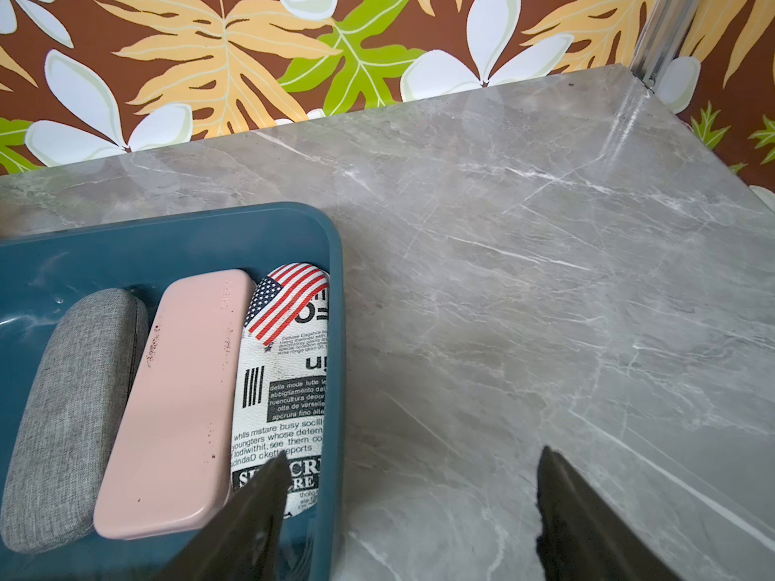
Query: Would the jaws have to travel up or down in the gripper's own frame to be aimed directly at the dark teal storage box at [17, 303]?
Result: Move the gripper down.
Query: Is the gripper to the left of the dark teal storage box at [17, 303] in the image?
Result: nope
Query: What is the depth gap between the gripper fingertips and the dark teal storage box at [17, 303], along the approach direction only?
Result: About 18.0cm, forward only.
